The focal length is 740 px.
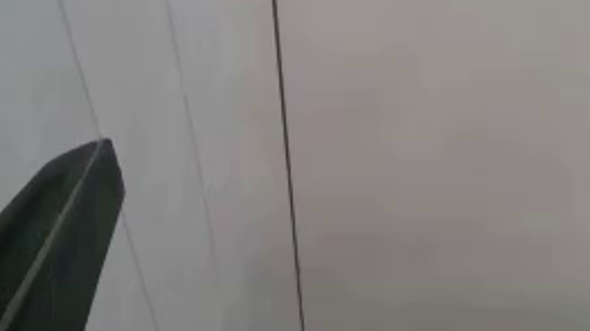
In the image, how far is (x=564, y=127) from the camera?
587mm

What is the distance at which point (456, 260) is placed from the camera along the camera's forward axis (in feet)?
2.282

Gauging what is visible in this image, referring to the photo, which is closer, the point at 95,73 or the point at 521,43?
the point at 95,73

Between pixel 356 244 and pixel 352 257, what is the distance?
0.019m

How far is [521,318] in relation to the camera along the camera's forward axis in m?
0.743

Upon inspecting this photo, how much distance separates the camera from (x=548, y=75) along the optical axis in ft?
1.831

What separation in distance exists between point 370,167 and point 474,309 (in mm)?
219

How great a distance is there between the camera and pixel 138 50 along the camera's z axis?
39.6cm

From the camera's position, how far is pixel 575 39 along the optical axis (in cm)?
53.7

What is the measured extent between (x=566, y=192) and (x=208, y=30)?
1.109 feet

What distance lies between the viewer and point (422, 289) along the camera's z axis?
725 millimetres

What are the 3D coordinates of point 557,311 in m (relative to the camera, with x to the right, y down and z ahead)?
(0.270, 0.150, 0.734)

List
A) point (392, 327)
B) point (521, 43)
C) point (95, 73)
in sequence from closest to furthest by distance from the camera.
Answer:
1. point (95, 73)
2. point (521, 43)
3. point (392, 327)

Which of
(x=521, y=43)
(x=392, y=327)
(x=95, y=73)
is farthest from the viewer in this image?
(x=392, y=327)

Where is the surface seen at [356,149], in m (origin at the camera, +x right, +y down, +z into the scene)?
(0.053, -0.013, 0.617)

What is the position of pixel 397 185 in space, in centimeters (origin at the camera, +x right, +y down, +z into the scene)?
(9.0, 1.8, 64.0)

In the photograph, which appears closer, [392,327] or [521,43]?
[521,43]

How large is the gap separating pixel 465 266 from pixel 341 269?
120 mm

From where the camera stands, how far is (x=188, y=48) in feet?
1.559

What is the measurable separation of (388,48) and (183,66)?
0.168 meters

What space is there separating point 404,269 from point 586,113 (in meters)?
0.231

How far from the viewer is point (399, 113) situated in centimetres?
59.2
